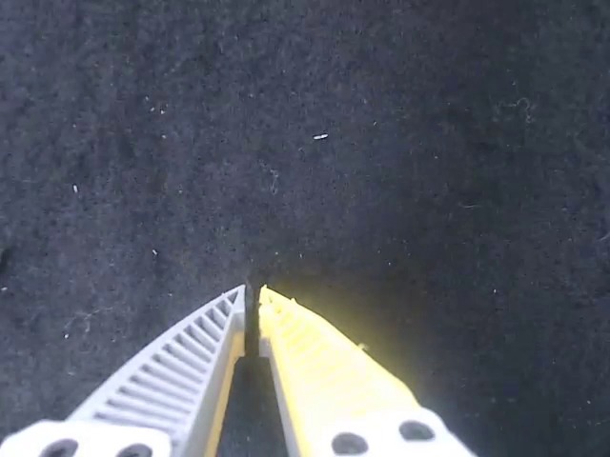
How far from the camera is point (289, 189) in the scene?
0.463 feet

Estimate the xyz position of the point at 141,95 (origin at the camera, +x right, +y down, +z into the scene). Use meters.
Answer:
(-0.049, -0.041, 0.140)

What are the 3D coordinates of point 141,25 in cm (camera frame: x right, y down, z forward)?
(-5.0, -6.4, 14.2)

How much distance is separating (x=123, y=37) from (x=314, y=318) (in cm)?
10.8

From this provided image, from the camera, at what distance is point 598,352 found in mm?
141

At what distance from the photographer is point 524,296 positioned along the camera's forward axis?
0.466ft

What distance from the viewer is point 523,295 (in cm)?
14.2

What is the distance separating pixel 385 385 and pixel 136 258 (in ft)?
0.285

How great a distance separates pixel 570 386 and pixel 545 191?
64 mm

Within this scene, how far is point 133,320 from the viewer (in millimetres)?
136

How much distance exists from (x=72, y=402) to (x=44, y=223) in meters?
0.056

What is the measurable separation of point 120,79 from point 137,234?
0.165 feet

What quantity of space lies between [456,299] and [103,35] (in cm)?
14.2

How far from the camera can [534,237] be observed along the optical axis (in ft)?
0.471

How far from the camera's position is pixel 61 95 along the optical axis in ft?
0.451

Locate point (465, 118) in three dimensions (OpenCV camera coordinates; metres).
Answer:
(0.057, -0.035, 0.146)

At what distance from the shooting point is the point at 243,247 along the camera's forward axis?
139 mm

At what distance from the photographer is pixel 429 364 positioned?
140 mm
